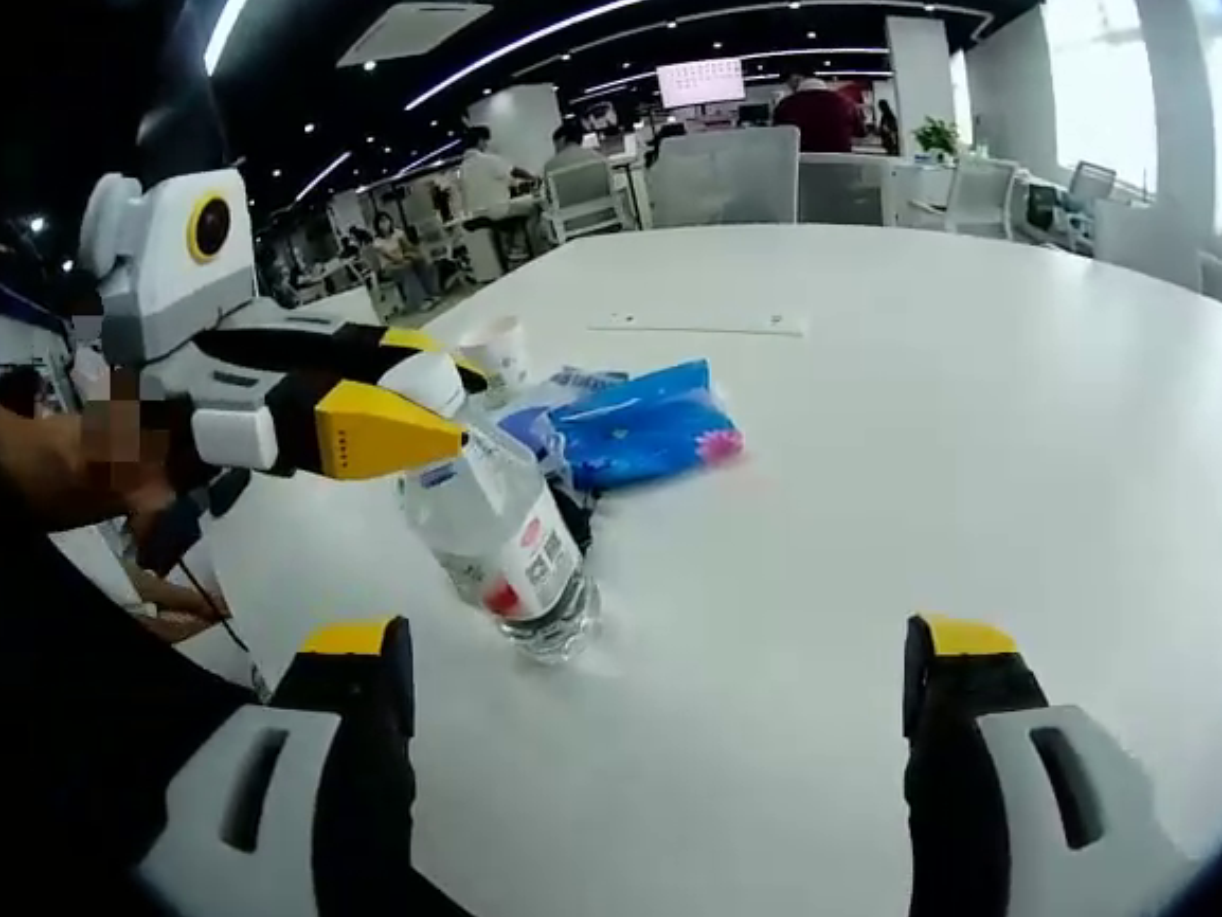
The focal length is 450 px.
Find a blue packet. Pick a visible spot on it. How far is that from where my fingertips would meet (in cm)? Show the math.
Where the fingertips would meet: pixel (679, 607), depth ~ 12.8 cm
Blue packet: pixel (659, 424), depth ~ 41.1 cm
Forward = object depth - fingertip depth = 41.1 - 12.8 = 28.3 cm
Right of the fingertips ~ 0.5 cm
Down from the fingertips ~ -5.5 cm
Total distance = sqrt(forward**2 + right**2 + down**2) = sqrt(28.3**2 + 0.5**2 + (-5.5)**2) = 28.8 cm
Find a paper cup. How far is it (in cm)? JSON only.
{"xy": [494, 346], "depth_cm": 48.9}
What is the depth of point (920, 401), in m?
0.441
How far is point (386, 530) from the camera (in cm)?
40.1
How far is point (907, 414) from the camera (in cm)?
42.6
